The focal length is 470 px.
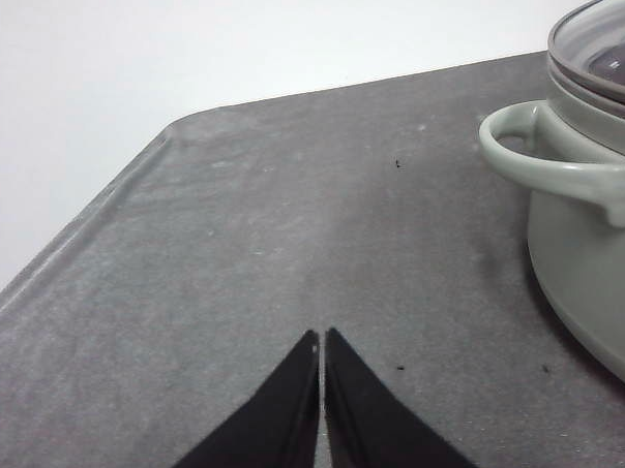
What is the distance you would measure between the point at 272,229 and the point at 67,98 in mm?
558

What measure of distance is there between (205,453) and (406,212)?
0.338 meters

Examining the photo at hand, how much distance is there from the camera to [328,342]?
11.8 cm

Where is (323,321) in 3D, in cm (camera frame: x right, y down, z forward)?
(0.7, 5.8, 30.8)

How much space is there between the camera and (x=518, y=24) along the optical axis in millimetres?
647

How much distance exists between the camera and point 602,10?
0.818 ft

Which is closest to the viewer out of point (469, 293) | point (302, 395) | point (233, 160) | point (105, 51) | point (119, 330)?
point (302, 395)

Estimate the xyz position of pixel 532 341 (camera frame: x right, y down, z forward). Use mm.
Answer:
(122, 60, 259)

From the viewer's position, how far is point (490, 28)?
65.3 centimetres

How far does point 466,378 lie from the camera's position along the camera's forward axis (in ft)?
0.816

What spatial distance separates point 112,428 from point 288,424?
0.777 ft

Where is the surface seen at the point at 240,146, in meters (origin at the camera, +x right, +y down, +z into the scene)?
(-0.095, -0.117, 0.624)

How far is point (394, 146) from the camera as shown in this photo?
510 mm

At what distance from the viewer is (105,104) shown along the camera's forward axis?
2.557 feet

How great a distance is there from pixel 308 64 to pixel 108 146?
376 millimetres

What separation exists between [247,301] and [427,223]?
0.503 ft

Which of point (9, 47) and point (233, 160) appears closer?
point (233, 160)

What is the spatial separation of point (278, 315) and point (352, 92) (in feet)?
1.585

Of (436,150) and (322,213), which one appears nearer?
(322,213)

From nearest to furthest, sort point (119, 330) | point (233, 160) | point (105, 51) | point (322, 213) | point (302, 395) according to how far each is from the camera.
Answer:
point (302, 395) < point (119, 330) < point (322, 213) < point (233, 160) < point (105, 51)

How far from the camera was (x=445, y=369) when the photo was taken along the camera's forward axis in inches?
10.12

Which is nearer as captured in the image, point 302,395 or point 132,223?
point 302,395

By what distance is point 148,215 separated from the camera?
0.499m
